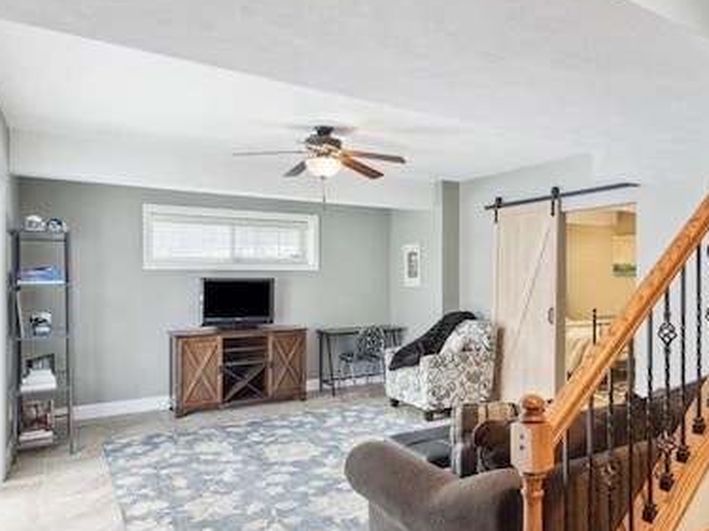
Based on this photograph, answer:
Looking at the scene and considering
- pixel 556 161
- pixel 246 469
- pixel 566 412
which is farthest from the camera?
pixel 556 161

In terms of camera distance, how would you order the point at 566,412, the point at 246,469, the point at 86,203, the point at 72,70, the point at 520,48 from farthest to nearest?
the point at 86,203, the point at 246,469, the point at 72,70, the point at 520,48, the point at 566,412

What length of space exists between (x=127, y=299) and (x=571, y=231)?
5511 mm

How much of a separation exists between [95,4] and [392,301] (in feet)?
19.9

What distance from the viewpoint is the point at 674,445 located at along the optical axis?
1.67 m

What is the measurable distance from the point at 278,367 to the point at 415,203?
2.42m

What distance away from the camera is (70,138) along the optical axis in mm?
5133

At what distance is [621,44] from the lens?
5.57ft

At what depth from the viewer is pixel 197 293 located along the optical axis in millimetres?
6501

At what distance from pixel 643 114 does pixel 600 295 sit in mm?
5889

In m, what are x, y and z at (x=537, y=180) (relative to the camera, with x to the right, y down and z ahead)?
(1.85, -0.85, 5.39)

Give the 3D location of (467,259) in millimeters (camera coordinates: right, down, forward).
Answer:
(1362, -63, 6450)

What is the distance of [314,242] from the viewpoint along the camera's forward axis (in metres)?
7.15

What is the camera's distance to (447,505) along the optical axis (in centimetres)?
172

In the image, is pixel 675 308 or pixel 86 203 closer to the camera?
pixel 675 308

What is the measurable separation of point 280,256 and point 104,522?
13.0 ft

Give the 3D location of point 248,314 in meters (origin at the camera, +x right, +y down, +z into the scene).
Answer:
(-1.14, 0.56, 6.52)

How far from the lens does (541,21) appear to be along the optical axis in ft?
5.26

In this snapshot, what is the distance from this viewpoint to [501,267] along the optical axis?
5.79 meters

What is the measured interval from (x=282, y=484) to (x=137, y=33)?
2993 millimetres

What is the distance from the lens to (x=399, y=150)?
5072 mm

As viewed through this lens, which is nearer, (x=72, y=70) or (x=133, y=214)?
(x=72, y=70)

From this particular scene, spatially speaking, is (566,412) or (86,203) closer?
(566,412)
